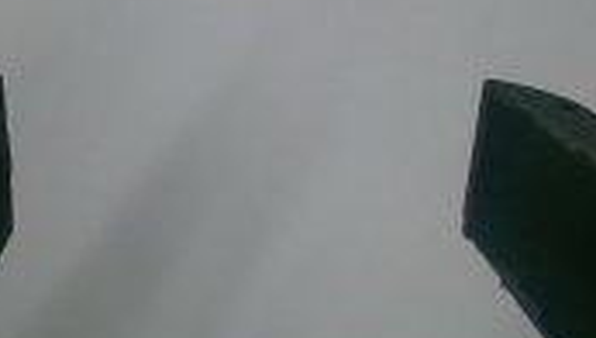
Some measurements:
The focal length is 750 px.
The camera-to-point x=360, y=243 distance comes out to 0.236 metres.
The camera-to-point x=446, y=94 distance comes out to 0.262 metres.
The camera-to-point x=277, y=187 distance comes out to 0.236 metres.
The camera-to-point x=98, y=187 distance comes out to 0.222 metres.
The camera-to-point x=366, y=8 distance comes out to 0.268 metres.
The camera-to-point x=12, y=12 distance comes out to 0.236 metres.
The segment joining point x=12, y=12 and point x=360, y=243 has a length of 0.135 metres.
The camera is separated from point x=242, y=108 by 0.243 metres.
